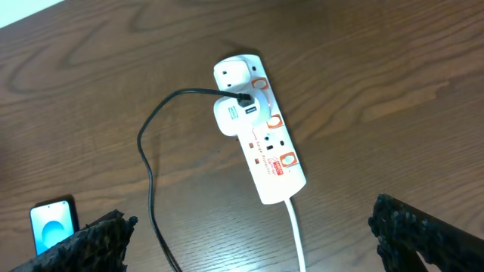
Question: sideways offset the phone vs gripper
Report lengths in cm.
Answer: Left 29.1 cm

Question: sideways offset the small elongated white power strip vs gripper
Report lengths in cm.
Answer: Right 1.1 cm

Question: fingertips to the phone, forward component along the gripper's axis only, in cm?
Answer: 21.5 cm

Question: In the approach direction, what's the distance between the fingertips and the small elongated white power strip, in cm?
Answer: 20.7 cm

